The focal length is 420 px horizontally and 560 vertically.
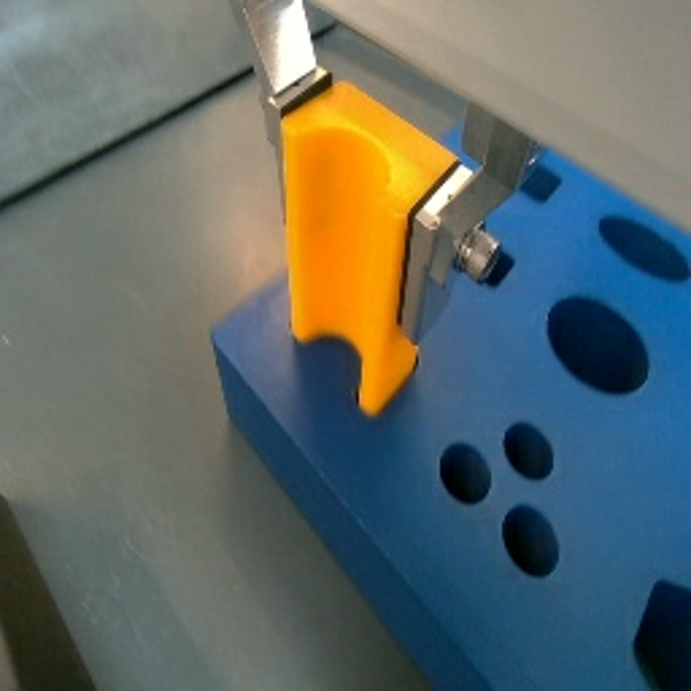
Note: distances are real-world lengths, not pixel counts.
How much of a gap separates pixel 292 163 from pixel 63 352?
18.8 centimetres

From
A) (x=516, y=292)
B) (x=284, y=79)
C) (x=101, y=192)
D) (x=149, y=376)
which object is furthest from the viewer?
(x=101, y=192)

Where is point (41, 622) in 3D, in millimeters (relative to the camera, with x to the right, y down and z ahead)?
(-117, 82, 164)

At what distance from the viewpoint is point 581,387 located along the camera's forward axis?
0.175 metres

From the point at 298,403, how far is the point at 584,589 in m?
0.110

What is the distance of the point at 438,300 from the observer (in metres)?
0.127

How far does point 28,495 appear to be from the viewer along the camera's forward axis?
0.659 feet

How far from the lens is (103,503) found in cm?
20.0

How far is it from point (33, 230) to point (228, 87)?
0.197 m

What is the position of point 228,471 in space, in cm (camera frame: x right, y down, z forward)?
(-5.5, 4.7, 20.9)

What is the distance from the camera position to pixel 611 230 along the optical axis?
23.8cm

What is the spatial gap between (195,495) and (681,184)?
0.652 ft

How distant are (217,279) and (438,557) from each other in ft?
0.639

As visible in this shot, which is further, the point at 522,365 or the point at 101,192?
the point at 101,192

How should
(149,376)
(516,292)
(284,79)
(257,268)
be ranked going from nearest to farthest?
(284,79)
(516,292)
(149,376)
(257,268)

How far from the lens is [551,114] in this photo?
0.067m

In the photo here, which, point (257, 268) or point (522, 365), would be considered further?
point (257, 268)

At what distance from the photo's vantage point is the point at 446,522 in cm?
14.6

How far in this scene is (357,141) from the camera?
128 millimetres

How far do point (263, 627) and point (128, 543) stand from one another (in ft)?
0.228

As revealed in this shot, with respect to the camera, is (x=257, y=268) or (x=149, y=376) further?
(x=257, y=268)

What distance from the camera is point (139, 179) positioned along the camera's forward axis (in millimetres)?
326

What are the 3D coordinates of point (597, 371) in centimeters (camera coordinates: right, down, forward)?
(13.4, 1.0, 21.4)
